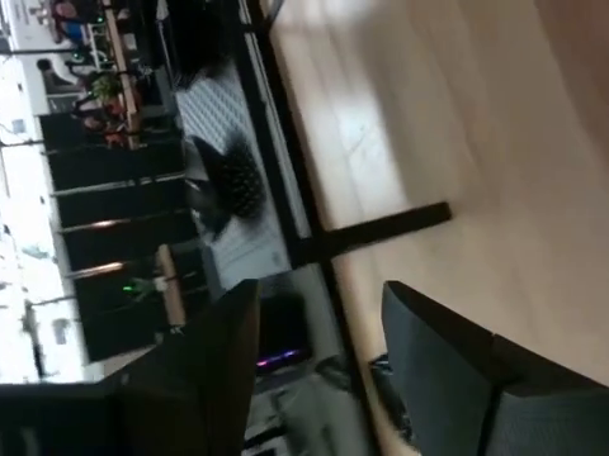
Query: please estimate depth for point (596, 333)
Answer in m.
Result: 0.23
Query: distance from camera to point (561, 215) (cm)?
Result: 23
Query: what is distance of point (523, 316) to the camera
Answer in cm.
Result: 27
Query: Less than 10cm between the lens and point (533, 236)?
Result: no
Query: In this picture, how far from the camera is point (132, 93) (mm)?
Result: 3153
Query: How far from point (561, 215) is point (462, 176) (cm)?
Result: 7
